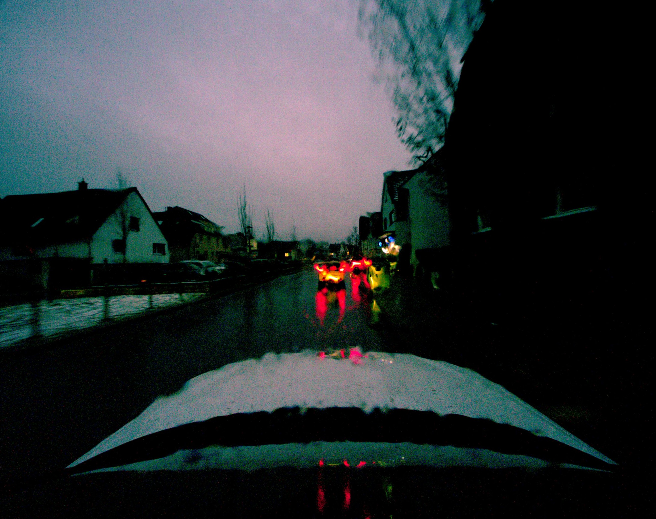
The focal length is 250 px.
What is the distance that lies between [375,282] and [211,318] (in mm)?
6632

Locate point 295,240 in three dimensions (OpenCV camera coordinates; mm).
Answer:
(-5864, -2783, 38785)

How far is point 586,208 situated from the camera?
5868 millimetres

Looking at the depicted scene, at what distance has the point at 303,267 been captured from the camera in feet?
137

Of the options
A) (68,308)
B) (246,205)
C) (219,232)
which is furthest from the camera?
(219,232)

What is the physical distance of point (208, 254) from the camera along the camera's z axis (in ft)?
141

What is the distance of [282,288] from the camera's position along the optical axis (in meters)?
13.4

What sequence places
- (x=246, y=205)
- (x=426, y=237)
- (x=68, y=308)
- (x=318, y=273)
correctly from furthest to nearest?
(x=246, y=205) → (x=426, y=237) → (x=318, y=273) → (x=68, y=308)

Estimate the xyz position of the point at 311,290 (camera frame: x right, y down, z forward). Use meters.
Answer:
(-1.03, 1.57, 11.94)

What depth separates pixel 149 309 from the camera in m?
7.85

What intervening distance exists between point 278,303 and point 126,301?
643cm

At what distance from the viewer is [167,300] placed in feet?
31.6

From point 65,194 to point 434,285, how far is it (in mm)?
36196

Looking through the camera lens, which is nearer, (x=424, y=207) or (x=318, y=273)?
(x=318, y=273)

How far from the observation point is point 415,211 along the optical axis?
17823 millimetres

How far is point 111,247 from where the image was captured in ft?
73.9

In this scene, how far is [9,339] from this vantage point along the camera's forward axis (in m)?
4.98

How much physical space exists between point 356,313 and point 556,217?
582cm

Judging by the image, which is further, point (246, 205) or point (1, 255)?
point (1, 255)

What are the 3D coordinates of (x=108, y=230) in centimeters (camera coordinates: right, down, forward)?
(-2041, -242, 2239)

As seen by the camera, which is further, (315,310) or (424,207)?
(424,207)

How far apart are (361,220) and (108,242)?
46.7 meters

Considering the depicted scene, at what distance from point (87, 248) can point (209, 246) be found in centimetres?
2237
